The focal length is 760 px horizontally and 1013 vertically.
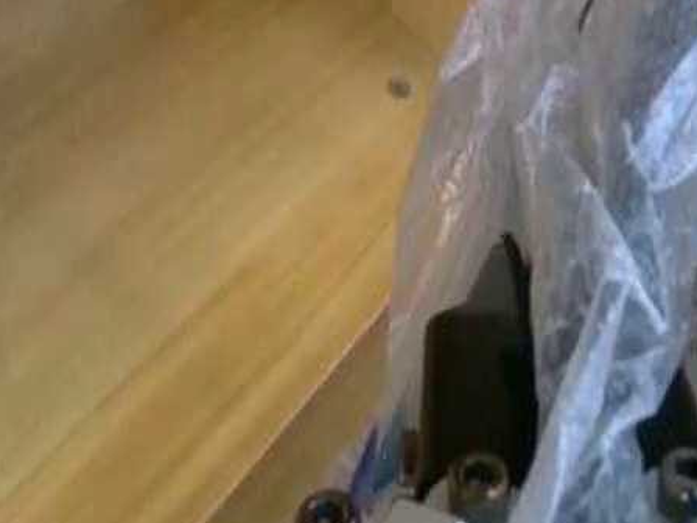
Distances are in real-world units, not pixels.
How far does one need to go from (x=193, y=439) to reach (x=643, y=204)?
0.864 ft

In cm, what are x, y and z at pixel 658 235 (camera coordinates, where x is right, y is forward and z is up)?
(4.5, 10.5, 0.3)

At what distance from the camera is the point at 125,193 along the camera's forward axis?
1.294ft

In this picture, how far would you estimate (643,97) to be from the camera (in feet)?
0.347

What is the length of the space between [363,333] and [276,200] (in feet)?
0.240

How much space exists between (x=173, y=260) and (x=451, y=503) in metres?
0.297

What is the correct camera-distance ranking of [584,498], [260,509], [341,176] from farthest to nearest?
[341,176] > [260,509] > [584,498]

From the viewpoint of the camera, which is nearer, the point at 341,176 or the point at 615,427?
the point at 615,427

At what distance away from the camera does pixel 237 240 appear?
0.386m

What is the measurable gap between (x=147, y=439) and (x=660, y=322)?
27.0 cm

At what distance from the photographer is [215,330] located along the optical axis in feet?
1.188

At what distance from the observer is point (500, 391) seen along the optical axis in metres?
0.109

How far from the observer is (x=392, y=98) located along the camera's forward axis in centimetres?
44.1

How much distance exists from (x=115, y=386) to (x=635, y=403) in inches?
11.14

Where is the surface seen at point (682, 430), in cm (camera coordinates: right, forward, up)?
(4.7, 10.1, -1.8)

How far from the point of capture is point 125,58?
0.438 meters

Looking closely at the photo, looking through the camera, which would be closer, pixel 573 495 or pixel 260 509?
pixel 573 495

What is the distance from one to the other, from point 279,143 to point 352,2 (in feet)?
0.326

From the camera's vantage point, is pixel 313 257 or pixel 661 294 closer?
pixel 661 294

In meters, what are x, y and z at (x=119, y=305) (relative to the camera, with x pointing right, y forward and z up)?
(-0.102, 0.365, -0.016)

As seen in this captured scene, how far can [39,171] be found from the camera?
39.7 cm

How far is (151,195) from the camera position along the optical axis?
395mm

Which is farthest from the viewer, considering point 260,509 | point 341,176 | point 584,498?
point 341,176
